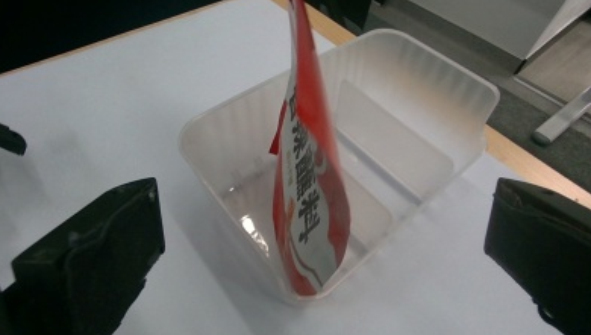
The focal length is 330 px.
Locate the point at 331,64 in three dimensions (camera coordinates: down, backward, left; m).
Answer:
(-0.093, -0.297, -0.032)

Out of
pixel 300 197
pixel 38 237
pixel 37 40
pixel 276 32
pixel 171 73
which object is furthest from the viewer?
pixel 37 40

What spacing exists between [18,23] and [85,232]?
1.167 metres

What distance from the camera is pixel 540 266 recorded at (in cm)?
7.1

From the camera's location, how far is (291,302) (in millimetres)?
250

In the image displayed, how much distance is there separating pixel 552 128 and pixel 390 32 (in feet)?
4.205

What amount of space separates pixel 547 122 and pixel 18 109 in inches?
61.38

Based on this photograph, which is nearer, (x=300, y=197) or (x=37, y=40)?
(x=300, y=197)

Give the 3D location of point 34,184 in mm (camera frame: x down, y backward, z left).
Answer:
(15, -301, 241)

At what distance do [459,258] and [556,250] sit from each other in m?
0.234

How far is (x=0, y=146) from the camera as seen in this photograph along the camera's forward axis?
26.7 centimetres

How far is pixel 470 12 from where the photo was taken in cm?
148.5

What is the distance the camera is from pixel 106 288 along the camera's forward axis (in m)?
0.064

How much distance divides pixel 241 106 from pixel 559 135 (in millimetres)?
1473

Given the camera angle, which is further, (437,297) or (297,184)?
(437,297)

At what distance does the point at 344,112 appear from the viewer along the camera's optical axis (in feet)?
1.101

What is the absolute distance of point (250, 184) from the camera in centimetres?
30.8

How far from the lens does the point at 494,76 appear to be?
1.462 m

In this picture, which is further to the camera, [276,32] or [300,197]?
[276,32]

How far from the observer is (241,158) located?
11.46 inches

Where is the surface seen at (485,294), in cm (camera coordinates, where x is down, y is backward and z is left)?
(10.1, -25.9, -15.1)

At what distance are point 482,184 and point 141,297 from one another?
32.0cm

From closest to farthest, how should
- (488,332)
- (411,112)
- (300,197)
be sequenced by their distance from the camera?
(300,197) → (488,332) → (411,112)
